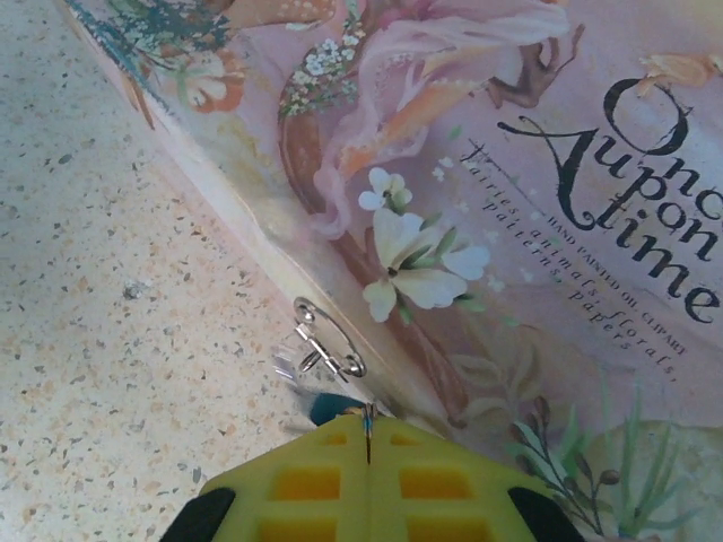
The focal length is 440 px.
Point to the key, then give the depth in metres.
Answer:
[367, 420], 0.087 metres

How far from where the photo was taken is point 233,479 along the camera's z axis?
0.220ft

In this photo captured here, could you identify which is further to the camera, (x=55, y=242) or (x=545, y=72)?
(x=55, y=242)

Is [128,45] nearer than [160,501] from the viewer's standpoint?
Yes

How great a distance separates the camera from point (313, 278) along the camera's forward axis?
0.094 metres

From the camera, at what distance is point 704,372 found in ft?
0.348

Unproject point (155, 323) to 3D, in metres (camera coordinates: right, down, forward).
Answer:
(-0.079, 0.018, 0.167)

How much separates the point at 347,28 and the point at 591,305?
9.4 centimetres

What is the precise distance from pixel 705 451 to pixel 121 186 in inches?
8.25

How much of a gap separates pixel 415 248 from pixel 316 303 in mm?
25

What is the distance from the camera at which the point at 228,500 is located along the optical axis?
0.061 meters

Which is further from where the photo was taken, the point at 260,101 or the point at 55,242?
the point at 55,242

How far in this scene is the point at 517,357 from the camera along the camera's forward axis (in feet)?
0.324

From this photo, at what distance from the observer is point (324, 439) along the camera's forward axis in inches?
3.16

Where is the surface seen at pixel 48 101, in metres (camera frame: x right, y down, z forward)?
(-0.134, -0.074, 0.186)

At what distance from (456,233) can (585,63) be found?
2.85 inches

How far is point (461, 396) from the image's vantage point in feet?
0.301

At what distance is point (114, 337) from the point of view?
163 mm
